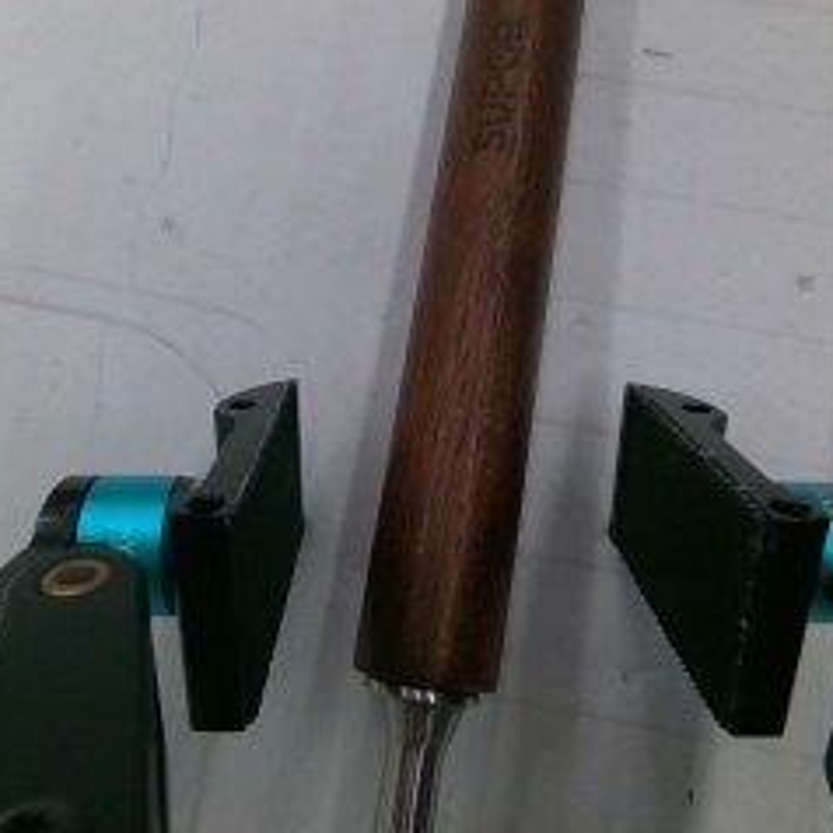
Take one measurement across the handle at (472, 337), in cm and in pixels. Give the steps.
Real span ≈ 1.4 cm
Edge pixels: (416, 329), (537, 347)
Apparent span = √((537 - 416)² + (347 - 329)²) = 122 px
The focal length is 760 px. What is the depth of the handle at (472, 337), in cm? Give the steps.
Distance from the camera = focal length × real span / apparent span = 760 × 1.4 / 122 = 8.7 cm
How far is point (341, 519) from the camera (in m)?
0.111
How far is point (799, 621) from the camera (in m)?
0.068
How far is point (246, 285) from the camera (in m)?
0.118
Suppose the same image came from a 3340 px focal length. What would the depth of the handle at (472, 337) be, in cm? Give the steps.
Distance from the camera = focal length × real span / apparent span = 3340 × 1.4 / 122 = 38.3 cm
